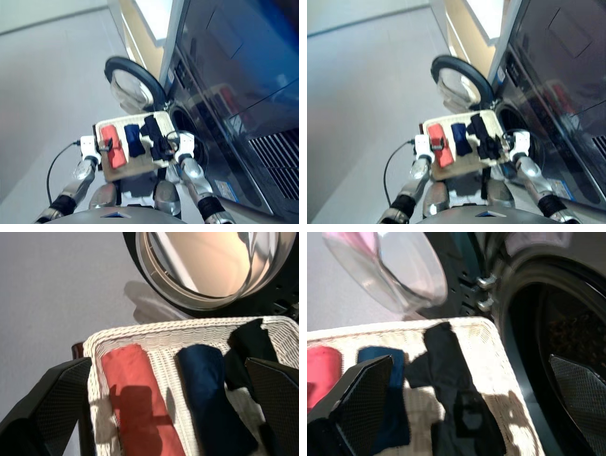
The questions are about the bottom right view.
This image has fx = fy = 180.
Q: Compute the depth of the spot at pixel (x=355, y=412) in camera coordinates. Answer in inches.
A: 2.6
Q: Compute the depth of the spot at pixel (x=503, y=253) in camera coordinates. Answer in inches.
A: 9.8
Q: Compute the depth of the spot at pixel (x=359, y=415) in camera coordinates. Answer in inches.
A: 2.7
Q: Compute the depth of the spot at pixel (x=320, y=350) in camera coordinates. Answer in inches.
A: 15.0
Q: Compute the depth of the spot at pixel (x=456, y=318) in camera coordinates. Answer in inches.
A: 16.2
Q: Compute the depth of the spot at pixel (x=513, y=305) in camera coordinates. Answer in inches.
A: 12.0
